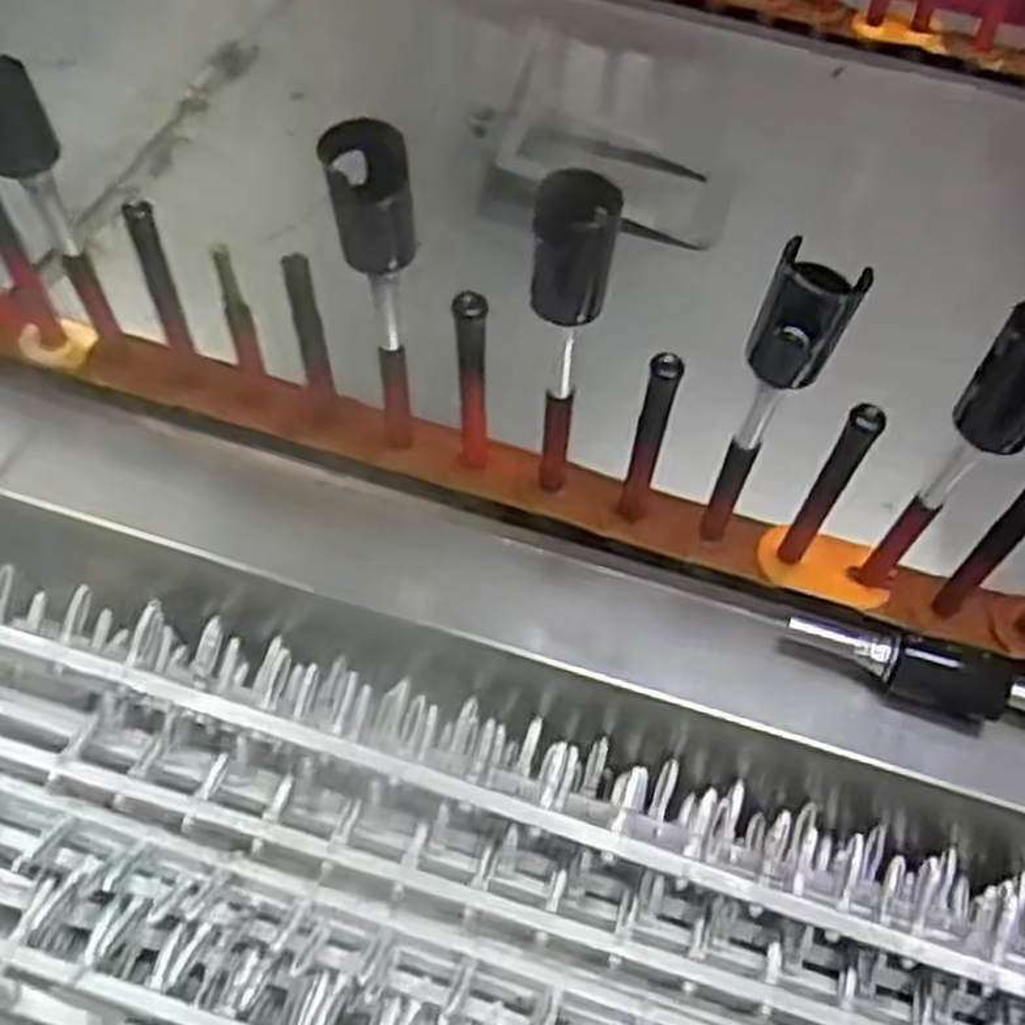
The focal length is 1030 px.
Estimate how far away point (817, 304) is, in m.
0.490
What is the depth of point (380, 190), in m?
0.516
